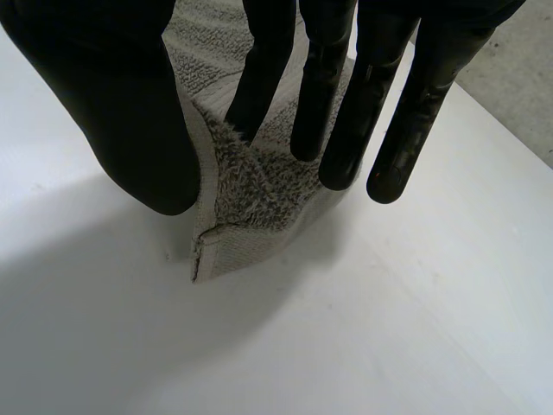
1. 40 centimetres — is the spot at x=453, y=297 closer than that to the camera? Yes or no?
Yes.
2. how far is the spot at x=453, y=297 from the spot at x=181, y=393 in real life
Roughly 16.2 centimetres.
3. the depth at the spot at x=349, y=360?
Roughly 13.6 centimetres.
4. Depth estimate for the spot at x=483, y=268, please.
Roughly 23.5 centimetres.
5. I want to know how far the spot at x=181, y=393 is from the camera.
Roughly 10.1 centimetres.
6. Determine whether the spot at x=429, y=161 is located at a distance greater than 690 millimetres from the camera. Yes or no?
No.
